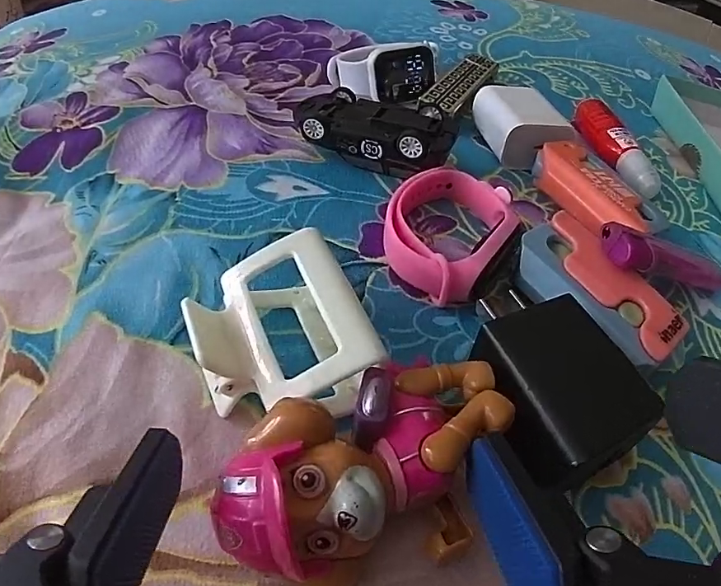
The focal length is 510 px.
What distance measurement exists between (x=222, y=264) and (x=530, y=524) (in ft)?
0.460

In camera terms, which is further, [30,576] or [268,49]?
[268,49]

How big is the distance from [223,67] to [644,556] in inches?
12.65

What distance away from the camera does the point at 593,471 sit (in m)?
0.132

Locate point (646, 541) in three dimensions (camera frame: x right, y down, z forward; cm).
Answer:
(8.9, 7.4, 12.3)

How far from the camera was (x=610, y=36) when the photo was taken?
1.235 feet

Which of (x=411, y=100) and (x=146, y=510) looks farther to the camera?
(x=411, y=100)

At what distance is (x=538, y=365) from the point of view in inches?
5.25

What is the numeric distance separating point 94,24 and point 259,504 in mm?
430

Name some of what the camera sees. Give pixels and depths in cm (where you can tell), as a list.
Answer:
- pink watch band (447, 232)
- toy dog (340, 484): 10.5 cm
- black toy car (377, 129): 21.0 cm
- black charger (567, 393): 12.7 cm
- white charger (517, 125): 22.5 cm
- white clip (283, 335)

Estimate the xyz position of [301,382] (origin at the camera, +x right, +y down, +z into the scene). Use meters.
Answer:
(-0.015, 0.023, 0.127)

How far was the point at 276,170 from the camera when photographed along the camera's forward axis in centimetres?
22.2

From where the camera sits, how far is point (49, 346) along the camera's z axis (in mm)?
153

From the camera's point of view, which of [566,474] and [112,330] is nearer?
[566,474]

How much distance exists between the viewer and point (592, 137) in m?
0.258

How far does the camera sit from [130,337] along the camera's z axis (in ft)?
0.518

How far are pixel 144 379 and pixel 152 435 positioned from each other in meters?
0.052

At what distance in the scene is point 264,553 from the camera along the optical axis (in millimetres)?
96
